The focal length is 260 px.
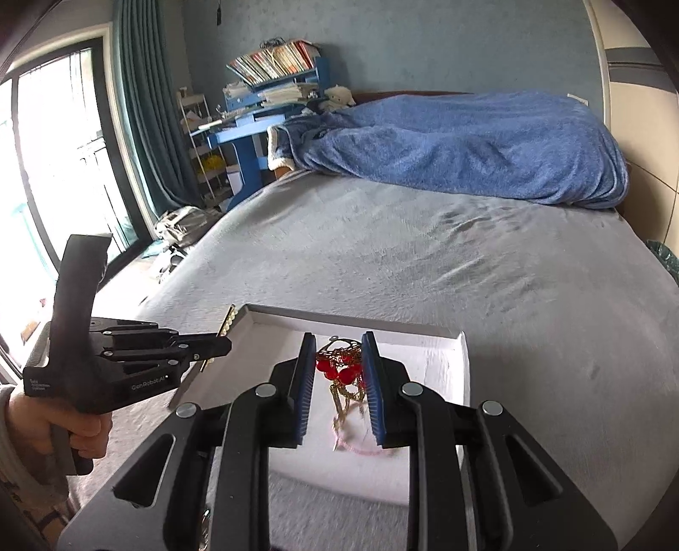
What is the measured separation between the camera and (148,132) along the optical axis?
1.275 meters

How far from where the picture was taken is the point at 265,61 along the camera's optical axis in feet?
3.899

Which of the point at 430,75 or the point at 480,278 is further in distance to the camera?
the point at 430,75

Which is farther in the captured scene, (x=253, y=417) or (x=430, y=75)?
(x=430, y=75)

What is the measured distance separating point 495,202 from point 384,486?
744 millimetres

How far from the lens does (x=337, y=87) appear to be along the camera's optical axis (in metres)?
1.279

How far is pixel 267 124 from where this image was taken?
1230 millimetres

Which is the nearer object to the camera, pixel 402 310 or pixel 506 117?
pixel 402 310

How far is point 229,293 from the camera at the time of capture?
438mm

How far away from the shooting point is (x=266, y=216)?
26.61 inches

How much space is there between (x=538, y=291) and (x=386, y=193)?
21.39 inches

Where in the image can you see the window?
[55, 161]

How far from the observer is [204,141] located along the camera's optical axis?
1.743 meters

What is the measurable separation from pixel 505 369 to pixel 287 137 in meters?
0.999

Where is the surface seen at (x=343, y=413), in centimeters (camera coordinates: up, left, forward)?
(-13.7, -0.8, 23.8)

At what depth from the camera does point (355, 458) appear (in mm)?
199

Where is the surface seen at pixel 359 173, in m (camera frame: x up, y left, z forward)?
(0.373, -0.081, 0.879)

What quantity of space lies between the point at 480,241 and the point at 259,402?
1.681 ft
